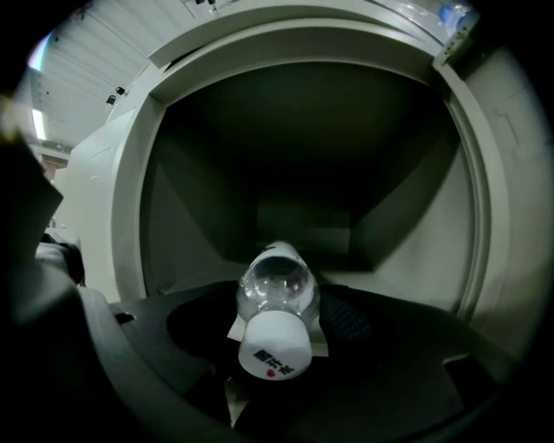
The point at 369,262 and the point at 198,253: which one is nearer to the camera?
point at 198,253

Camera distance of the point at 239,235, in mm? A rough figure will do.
341

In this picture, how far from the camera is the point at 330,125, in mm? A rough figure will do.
156

